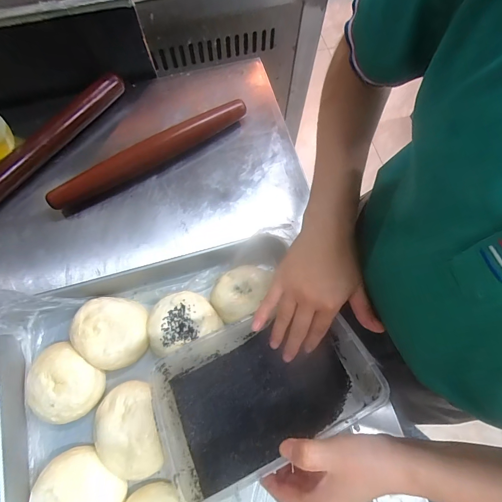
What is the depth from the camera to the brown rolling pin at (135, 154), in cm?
52.2
